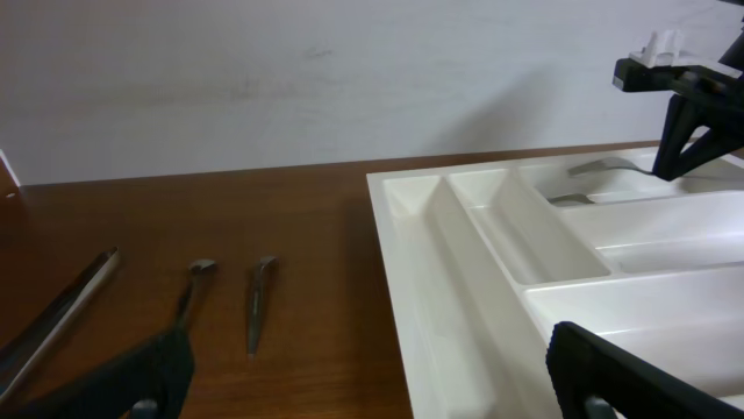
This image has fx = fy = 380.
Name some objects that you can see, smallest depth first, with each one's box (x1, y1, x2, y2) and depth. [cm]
- metal knife: [0, 248, 120, 404]; 29.9 cm
- white cutlery tray: [367, 149, 744, 419]; 32.5 cm
- metal spoon: [248, 256, 277, 357]; 33.3 cm
- metal spoon: [176, 258, 217, 328]; 39.4 cm

